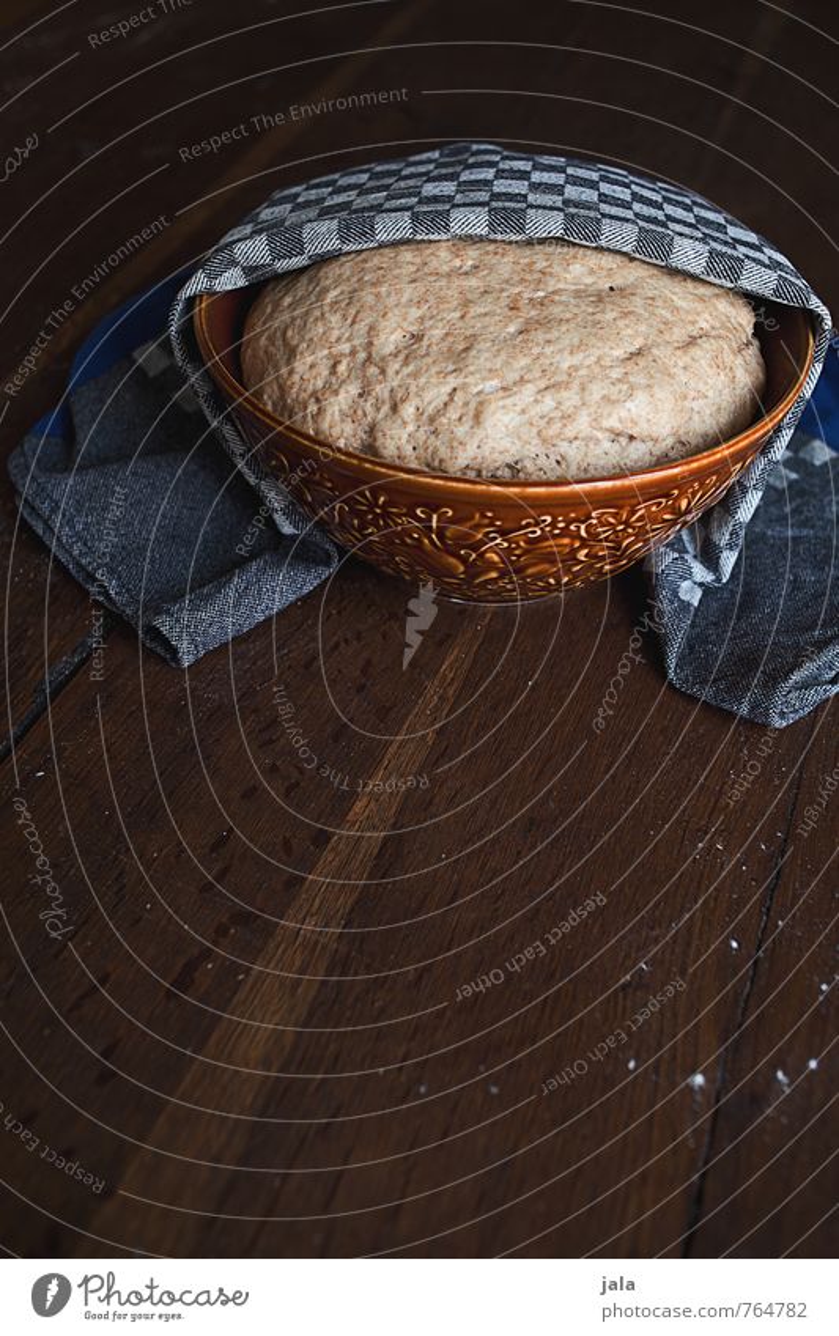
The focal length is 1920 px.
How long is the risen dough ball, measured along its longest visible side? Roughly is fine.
9 inches.
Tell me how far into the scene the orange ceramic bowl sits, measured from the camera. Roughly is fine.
32 inches.
